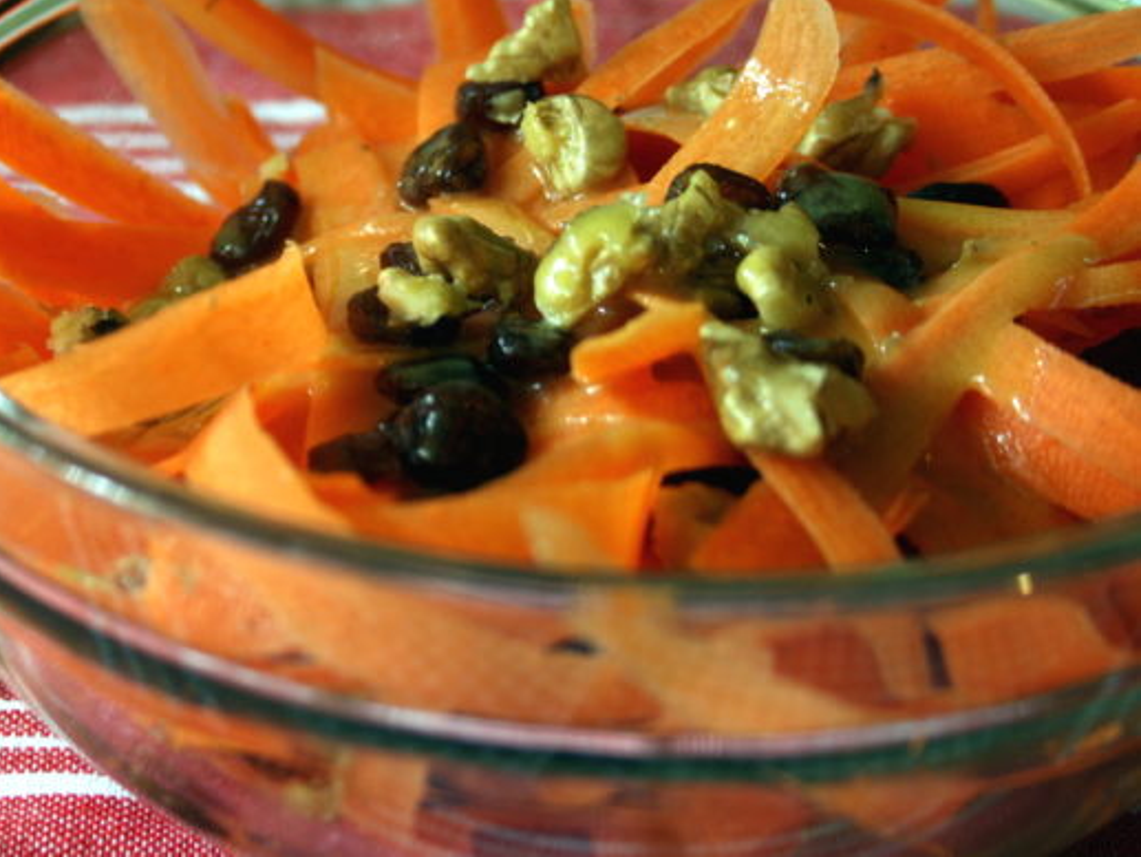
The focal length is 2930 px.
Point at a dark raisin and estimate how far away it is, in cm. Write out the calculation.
Pixel: (455, 438)
Endpoints: (385, 431), (526, 438)
Apparent size = √((526 − 385)² + (438 − 431)²) = 141 px
Real size ≈ 1.4 cm
Distance from the camera = focal length × real size / apparent size = 2930 × 1.4 / 141 = 29.1 cm
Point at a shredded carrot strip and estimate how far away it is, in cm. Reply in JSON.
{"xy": [950, 40], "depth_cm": 33.1}
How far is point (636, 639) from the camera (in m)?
0.253
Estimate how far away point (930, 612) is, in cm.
25.3
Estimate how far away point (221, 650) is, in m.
0.269
